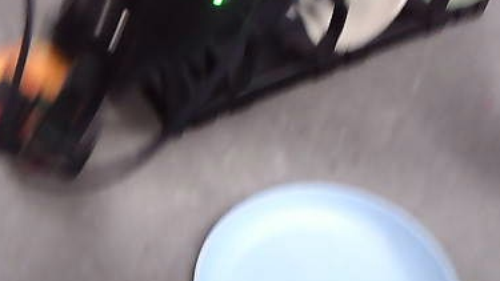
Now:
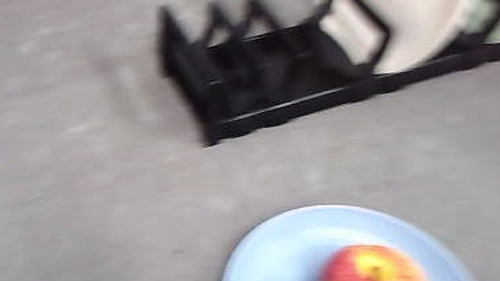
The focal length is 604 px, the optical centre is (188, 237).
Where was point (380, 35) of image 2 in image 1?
[338, 9]
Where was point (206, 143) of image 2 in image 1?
[167, 134]
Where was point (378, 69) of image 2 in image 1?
[338, 47]
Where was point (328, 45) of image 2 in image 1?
[288, 27]
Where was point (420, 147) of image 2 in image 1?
[383, 118]
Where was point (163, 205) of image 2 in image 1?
[129, 203]
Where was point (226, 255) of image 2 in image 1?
[195, 247]
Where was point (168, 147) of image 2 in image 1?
[130, 143]
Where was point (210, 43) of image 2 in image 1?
hidden
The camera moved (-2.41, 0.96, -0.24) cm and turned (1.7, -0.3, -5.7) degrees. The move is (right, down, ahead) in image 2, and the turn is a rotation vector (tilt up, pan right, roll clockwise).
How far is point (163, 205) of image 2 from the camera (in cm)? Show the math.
Same point in image 1: (129, 203)
Lens distortion: small
With the camera's turn undone = (129, 203) rotated by (-1.7, 0.3, 5.7) degrees = (135, 215)
Shift in x = 135 − 163 = -28 px
Pixels from centre = 135 − 188 = -53 px
Depth = (focal length × move right − pixels from centre × move ahead) ÷ shift = (604 × (-2.41) − (-53) × (-0.24)) ÷ (-28) = (-1455.64 − 12.72) ÷ (-28) = -1468.36 ÷ (-28) = 52.4 cm
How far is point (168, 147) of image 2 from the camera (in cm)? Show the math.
Same point in image 1: (130, 143)
Lens distortion: small
With the camera's turn undone = (130, 143) rotated by (-1.7, 0.3, 5.7) degrees = (142, 156)
Shift in x = 142 − 168 = -26 px
Pixels from centre = 142 − 188 = -46 px
Depth = (focal length × move right − pixels from centre × move ahead) ÷ shift = (604 × (-2.41) − (-46) × (-0.24)) ÷ (-26) = (-1455.64 − 11.04) ÷ (-26) = -1466.68 ÷ (-26) = 56.4 cm
